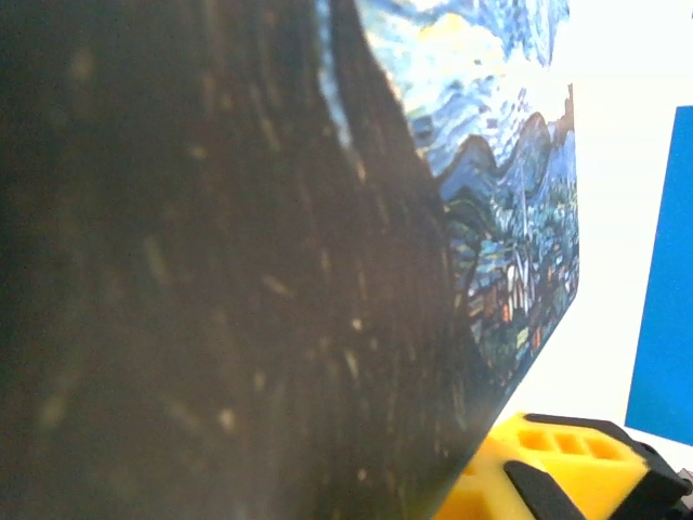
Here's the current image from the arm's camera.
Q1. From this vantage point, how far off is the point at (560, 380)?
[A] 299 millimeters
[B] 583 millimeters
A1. B

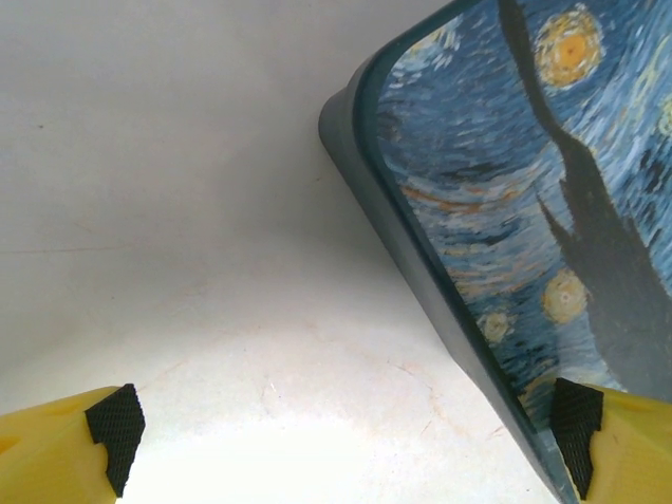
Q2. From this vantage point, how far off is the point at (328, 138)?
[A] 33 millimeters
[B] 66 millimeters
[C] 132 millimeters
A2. C

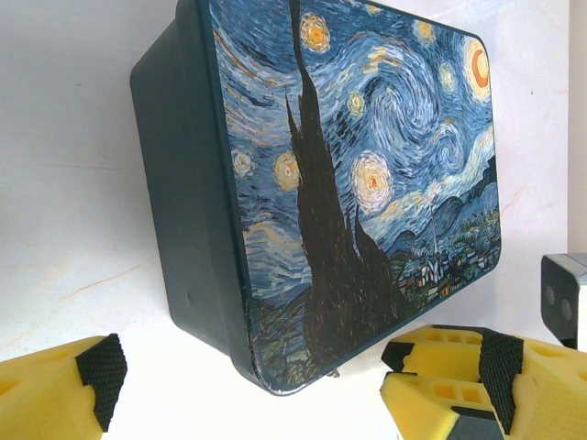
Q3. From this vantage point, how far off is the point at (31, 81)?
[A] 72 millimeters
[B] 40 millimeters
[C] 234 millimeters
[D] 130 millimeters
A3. D

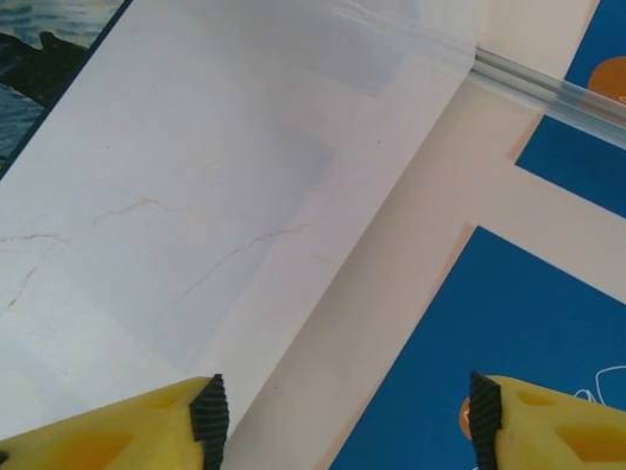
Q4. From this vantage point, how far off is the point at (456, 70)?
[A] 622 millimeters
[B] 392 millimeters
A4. A

